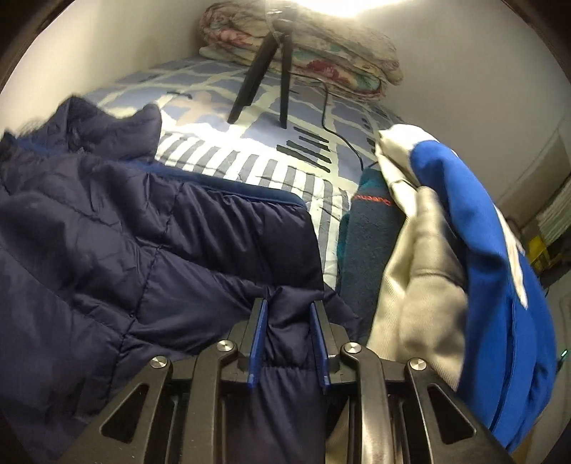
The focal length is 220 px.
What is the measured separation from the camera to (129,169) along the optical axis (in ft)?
0.458

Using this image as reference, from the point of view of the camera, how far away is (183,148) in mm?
202

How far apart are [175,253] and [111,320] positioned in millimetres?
62

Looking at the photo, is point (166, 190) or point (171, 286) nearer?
point (171, 286)

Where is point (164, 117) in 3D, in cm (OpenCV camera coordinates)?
(-16.4, -17.2, 22.4)

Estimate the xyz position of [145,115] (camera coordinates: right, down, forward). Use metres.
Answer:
(-0.157, -0.145, 0.174)

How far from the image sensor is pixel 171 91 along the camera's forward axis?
0.274 meters

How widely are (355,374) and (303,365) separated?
1.50 inches

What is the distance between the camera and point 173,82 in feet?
0.983

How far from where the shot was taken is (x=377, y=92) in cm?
61.7

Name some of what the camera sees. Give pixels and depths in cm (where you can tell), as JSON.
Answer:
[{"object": "black tripod", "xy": [256, 72], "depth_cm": 24.4}, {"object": "folded floral quilt", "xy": [321, 53]}, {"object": "bed sheet", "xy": [271, 167], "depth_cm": 23.0}]

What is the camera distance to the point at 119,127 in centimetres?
15.9

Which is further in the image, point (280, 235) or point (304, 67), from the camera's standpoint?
point (304, 67)

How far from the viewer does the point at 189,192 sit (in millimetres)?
144

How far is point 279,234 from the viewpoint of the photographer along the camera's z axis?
142mm

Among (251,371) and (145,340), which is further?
(145,340)

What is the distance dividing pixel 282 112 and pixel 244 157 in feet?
0.534

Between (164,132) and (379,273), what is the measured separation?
267 mm
